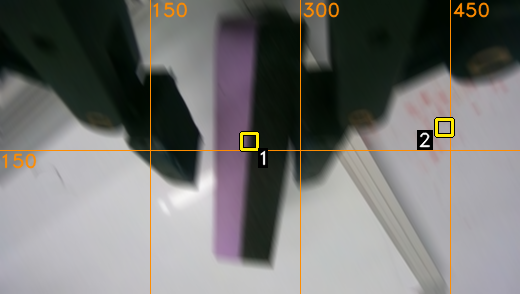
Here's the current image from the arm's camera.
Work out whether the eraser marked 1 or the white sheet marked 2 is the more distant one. the white sheet
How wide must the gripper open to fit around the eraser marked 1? 1.2 inches
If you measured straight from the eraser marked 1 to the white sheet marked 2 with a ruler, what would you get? 5.0 inches
